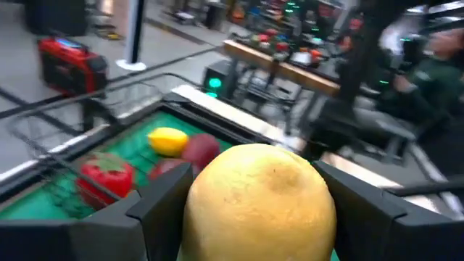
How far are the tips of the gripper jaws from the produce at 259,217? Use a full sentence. The straight-line distance between the gripper tips and the produce at 259,217 is 39 millimeters.
